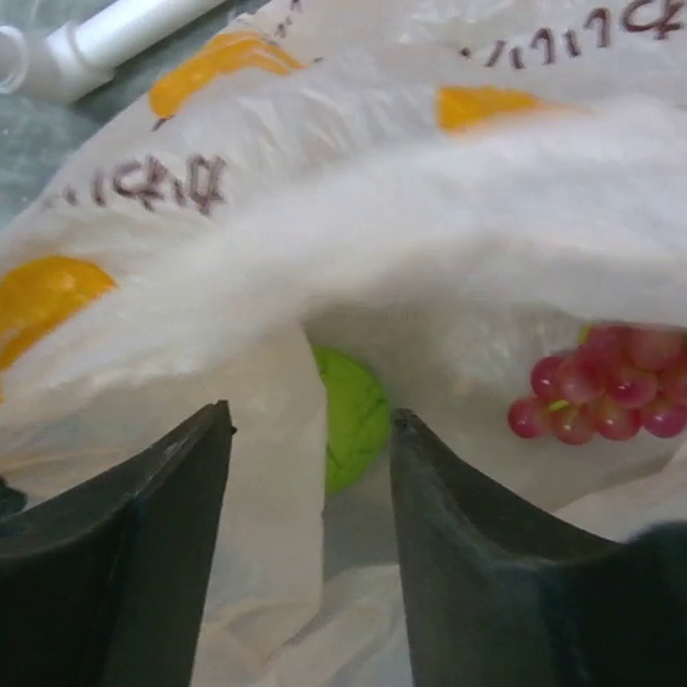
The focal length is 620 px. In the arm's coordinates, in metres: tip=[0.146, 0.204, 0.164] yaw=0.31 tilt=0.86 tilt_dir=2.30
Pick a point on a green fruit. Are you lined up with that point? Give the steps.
Green fruit: pixel (358, 414)
Spot straight below the gripper: (463, 348)
Offset right in the picture ≈ -0.033 m
Offset up in the picture ≈ -0.025 m
Picture right, in the arm's axes = (cos(yaw), sin(yaw)) = (cos(0.31), sin(0.31)) = (0.952, 0.305)
Picture up, in the arm's axes = (-sin(yaw), cos(yaw)) = (-0.305, 0.952)
Move = offset right * picture right + offset up * picture up = -0.033 * (0.952, 0.305) + (-0.025) * (-0.305, 0.952) = (-0.024, -0.034) m
Goal = tip + move = (0.146, 0.204) + (-0.024, -0.034) = (0.122, 0.170) m
Distance to move = sqrt((-0.024)^2 + (-0.034)^2) = 0.042 m
Lined up (within 0.02 m)? 0.042 >= 0.02, so no
